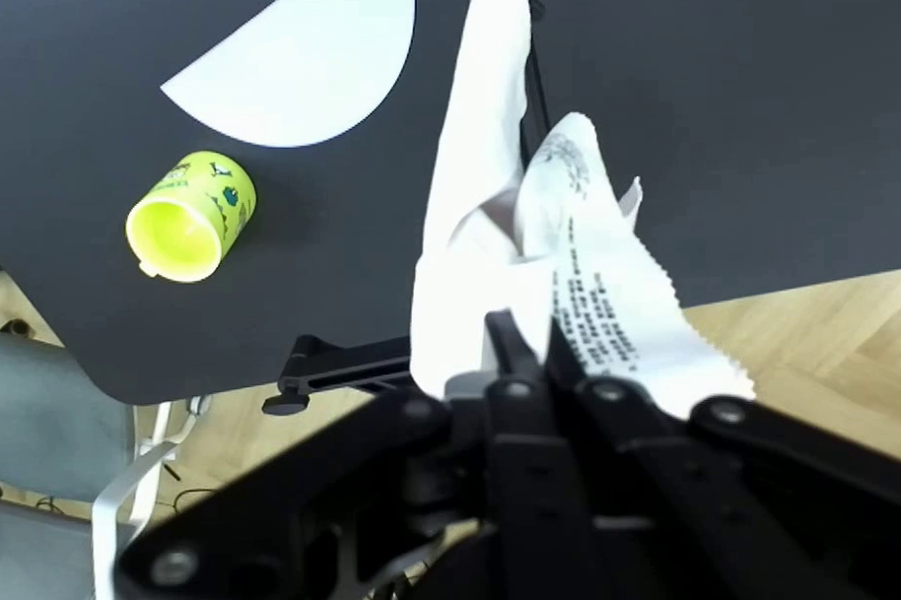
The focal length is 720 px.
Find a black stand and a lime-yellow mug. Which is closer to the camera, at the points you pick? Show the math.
Black stand: at (352, 366), depth ≈ 55.1 cm
Lime-yellow mug: at (194, 214), depth ≈ 61.7 cm
Comparison: 55.1 < 61.7
Answer: black stand
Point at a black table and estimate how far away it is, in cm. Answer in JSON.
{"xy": [776, 110], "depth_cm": 57.0}
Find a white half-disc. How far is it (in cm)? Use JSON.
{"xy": [312, 51], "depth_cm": 60.8}
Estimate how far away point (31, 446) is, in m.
1.567
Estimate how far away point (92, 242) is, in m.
0.778
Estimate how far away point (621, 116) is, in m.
0.594
